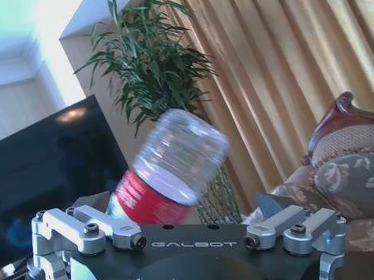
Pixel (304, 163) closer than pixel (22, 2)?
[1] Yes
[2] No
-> [1]
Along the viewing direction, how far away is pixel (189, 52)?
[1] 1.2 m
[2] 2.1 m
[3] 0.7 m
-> [2]
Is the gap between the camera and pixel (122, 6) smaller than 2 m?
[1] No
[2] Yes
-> [1]
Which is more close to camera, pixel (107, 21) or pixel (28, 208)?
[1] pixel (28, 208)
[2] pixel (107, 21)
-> [1]
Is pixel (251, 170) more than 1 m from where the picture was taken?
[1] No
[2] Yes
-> [2]
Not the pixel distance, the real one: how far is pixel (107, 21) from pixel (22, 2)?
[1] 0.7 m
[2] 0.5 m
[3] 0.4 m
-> [1]
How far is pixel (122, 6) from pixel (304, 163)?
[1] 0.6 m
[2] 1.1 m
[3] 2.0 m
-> [3]
